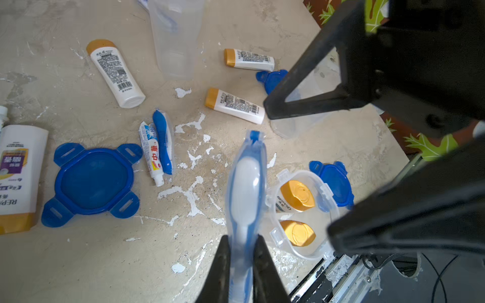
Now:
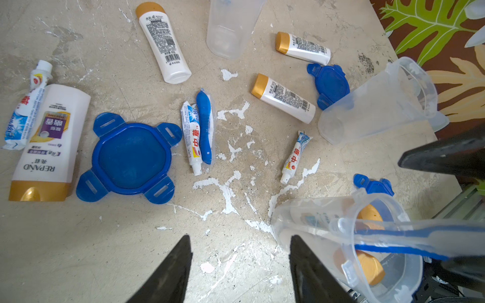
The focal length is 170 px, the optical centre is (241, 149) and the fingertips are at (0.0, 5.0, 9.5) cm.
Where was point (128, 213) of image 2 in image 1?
[95, 231]
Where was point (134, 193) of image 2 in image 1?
[99, 212]
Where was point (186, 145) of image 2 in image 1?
[146, 161]
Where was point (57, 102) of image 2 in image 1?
[14, 141]
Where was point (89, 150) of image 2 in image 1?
[51, 180]
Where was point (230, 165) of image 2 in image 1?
[192, 171]
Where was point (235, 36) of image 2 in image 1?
[184, 57]
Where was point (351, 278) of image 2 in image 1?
[277, 241]
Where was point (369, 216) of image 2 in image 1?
[298, 191]
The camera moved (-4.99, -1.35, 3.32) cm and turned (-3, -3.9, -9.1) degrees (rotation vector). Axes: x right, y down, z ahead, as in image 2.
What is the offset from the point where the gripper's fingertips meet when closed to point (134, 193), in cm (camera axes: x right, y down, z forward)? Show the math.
Match in image 1: (99, 212)
Lens distortion: small
Without the rotation = (99, 212) rotated by (3, 3.9, 9.1) degrees = (113, 178)
Disparity in x = 113 − 134 = -21 px
Pixels from centre = 113 − 241 = -128 px
Depth = (focal length × move right − pixels from centre × move ahead) / disparity = (170 × (-4.99) − (-128) × 3.32) / (-21) = (-848.3 − (-424.96)) / (-21) = -423.34 / (-21) = 20.2 cm
Right of the camera ≈ -12.7 cm
Down from the camera ≈ 4.8 cm
Offset = (right, down, depth) − fingertips = (-12.7, 4.8, 20.2) − (0.0, 5.0, 9.5) = (-12.7, -0.2, 10.7) cm
Would the fingertips close on that exact spot? no
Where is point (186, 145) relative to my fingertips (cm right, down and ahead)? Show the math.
Match in image 1: (146, 161)
Lens distortion: small
Without the rotation = (146, 161) rotated by (3, 3.9, 9.1) degrees = (161, 138)
Disparity in x = 161 − 186 = -25 px
Pixels from centre = 161 − 241 = -80 px
Depth = (focal length × move right − pixels from centre × move ahead) / disparity = (170 × (-4.99) − (-80) × 3.32) / (-25) = (-848.3 − (-265.6)) / (-25) = -582.7 / (-25) = 23.3 cm
Right of the camera = (x − centre x) × depth / focal length = (186 − 241) × 23.3 / 170 = -7.5 cm
Down from the camera = (y − centre y) × depth / focal length = (145 − 149) × 23.3 / 170 = -0.5 cm
Offset = (right, down, depth) − fingertips = (-7.5, -0.5, 23.3) − (0.0, 5.0, 9.5) = (-7.5, -5.5, 13.8) cm
Would the fingertips close on that exact spot? no
